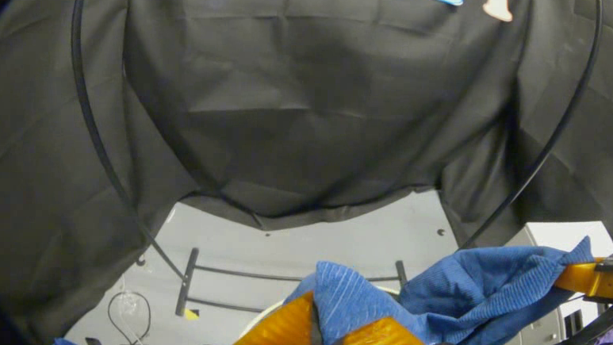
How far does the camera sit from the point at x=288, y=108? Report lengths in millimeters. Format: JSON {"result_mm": 442}
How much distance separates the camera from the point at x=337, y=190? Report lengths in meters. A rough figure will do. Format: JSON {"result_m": 0.60}
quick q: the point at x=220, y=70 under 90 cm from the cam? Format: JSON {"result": true}
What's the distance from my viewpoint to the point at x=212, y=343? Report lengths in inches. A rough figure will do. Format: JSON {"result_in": 15}
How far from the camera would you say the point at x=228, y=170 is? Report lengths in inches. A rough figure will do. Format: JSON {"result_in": 21}
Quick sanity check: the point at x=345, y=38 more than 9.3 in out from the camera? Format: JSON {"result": true}
